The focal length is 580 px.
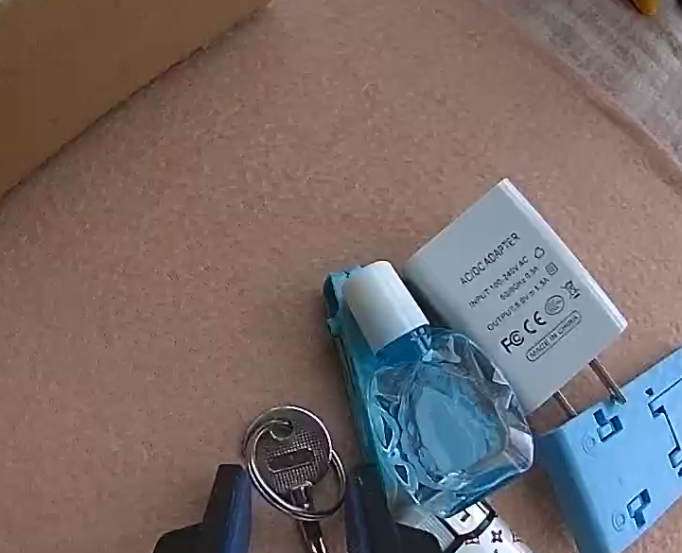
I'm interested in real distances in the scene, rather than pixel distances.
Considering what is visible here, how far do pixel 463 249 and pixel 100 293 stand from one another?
91 mm

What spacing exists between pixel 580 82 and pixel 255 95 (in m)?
0.112

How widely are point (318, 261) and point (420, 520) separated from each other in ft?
0.230

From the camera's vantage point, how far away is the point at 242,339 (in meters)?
0.142

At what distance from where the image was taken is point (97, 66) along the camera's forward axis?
13.5 cm

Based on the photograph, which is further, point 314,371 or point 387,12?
point 387,12

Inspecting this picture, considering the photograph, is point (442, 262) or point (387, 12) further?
point (387, 12)

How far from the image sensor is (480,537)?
0.379ft

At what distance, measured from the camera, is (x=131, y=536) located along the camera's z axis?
119 millimetres

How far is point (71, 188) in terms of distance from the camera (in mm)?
152

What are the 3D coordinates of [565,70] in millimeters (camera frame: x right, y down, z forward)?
(80, -73, 186)

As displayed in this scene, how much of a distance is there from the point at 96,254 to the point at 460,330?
9.4 centimetres

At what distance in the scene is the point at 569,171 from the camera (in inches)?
6.74

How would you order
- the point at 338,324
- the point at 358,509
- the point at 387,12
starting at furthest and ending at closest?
the point at 387,12 → the point at 338,324 → the point at 358,509

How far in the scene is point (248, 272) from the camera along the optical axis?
148 millimetres

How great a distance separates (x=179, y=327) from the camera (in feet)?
0.462

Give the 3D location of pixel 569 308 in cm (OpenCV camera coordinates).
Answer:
(5.2, 0.7, 12.6)

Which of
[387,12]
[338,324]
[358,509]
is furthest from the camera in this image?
[387,12]

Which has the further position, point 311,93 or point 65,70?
point 311,93

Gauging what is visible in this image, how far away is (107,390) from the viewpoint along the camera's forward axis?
0.432ft

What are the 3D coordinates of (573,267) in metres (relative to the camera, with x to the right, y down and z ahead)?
(0.053, -0.003, 0.127)

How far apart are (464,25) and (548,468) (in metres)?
0.146

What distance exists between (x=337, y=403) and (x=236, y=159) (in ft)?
0.240
